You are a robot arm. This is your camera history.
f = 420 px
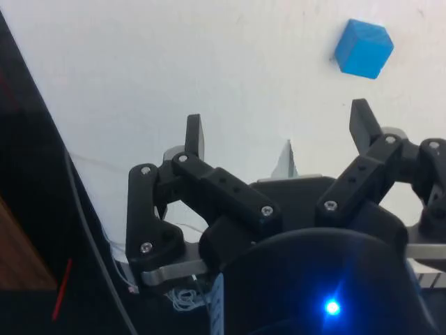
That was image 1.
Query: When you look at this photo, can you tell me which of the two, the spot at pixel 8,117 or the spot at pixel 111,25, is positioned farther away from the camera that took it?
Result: The spot at pixel 8,117 sits farther back.
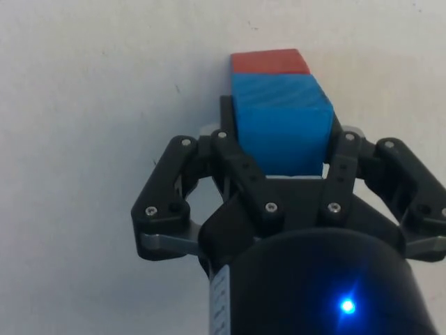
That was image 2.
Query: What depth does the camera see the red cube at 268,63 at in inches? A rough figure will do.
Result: Close to 11 inches.
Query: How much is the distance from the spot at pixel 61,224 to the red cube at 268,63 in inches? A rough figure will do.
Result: That's roughly 9 inches.
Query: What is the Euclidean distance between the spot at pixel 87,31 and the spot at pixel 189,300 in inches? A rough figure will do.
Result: Looks like 11 inches.
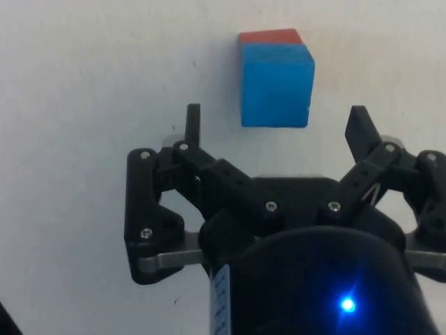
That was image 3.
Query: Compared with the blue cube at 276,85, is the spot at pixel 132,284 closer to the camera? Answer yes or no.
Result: No.
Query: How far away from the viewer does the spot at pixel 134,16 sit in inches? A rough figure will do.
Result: Around 15 inches.
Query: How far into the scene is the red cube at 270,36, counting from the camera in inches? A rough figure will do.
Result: 14 inches or so.
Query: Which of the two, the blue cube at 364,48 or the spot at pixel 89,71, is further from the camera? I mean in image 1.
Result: I think the spot at pixel 89,71.
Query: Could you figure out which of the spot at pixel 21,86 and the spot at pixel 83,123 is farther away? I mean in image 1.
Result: That would be the spot at pixel 21,86.
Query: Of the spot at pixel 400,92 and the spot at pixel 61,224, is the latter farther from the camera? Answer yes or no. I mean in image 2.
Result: Yes.
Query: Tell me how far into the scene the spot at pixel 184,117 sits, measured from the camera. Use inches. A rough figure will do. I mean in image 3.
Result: Around 16 inches.
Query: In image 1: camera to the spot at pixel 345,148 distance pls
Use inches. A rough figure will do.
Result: That's 28 inches.
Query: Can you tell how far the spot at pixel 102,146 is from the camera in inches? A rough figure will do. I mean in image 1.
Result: 28 inches or so.
